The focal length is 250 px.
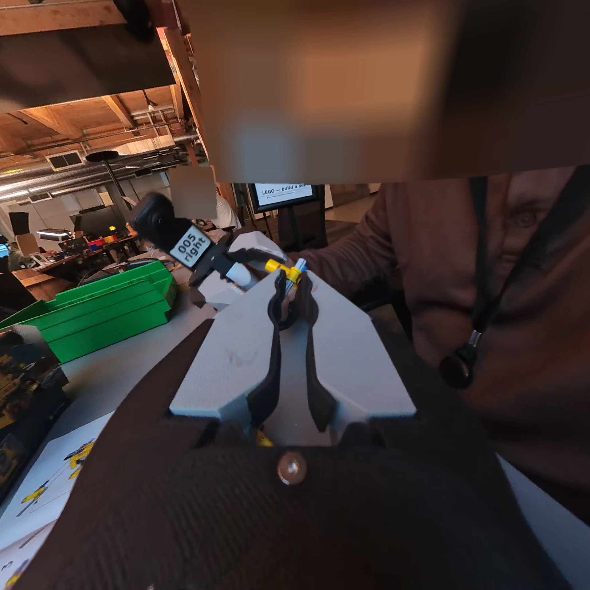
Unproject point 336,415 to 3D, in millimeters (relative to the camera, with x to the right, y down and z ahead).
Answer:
(12, 34, 70)

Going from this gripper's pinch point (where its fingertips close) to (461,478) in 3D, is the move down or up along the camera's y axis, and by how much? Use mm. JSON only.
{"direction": "down", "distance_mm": 53}

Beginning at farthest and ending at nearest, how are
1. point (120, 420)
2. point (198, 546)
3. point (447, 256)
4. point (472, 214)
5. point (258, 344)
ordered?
point (447, 256)
point (472, 214)
point (258, 344)
point (120, 420)
point (198, 546)

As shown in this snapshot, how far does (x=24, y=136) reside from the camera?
4758 mm

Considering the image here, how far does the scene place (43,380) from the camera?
30.9cm

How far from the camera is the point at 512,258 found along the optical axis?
206mm

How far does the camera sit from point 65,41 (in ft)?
9.237

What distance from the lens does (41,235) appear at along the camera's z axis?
3254 mm

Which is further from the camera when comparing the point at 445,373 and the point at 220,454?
the point at 445,373

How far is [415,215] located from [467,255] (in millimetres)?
78

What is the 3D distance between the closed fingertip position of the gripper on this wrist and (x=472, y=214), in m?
0.195

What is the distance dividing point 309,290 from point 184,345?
57mm

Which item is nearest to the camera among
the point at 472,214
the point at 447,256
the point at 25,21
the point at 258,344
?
the point at 258,344

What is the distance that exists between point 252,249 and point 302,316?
20.9cm

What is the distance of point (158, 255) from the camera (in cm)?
135.4

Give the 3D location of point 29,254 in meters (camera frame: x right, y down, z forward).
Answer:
(-3.011, -0.455, 2.809)

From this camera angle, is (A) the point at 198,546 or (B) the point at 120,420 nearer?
(A) the point at 198,546

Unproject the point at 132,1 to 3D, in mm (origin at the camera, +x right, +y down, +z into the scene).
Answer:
(-1639, -2954, 2493)

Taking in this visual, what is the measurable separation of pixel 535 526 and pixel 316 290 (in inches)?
6.64

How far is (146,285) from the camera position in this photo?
0.473 m

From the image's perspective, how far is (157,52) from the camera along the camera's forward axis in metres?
2.998

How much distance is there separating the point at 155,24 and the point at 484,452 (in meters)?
4.611

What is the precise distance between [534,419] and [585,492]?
1.74 inches

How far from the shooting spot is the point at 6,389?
0.877 ft

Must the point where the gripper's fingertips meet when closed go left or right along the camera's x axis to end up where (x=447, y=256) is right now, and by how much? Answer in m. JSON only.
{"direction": "right", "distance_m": 0.159}

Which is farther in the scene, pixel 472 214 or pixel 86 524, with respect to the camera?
pixel 472 214

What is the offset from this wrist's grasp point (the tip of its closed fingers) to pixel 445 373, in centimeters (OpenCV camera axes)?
(15.3, 9.5, 9.9)
